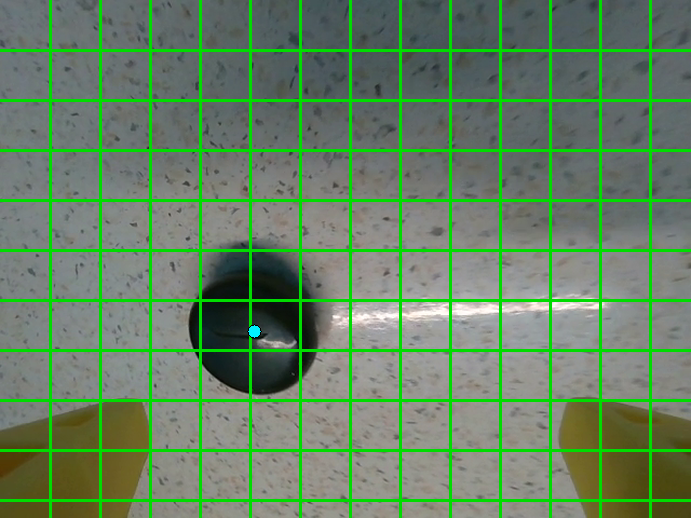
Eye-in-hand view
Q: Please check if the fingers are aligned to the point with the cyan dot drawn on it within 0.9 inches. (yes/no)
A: no
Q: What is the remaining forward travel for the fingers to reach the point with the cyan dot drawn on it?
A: about 2.1 inches
